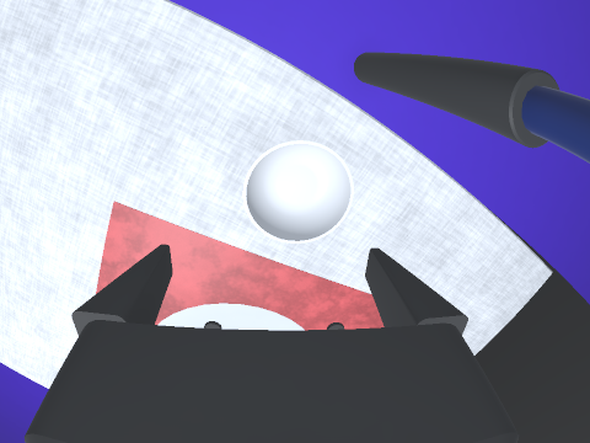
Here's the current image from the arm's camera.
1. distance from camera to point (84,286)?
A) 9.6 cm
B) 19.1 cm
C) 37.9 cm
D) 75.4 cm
C)
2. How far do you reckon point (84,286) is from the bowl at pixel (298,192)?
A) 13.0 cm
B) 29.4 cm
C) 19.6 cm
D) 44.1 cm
B)
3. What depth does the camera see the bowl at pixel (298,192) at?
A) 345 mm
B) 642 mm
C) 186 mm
A)
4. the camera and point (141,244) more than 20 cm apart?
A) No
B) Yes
B)
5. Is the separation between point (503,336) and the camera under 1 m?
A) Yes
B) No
A)
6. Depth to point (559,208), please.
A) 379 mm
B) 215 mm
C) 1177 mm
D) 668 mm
C)
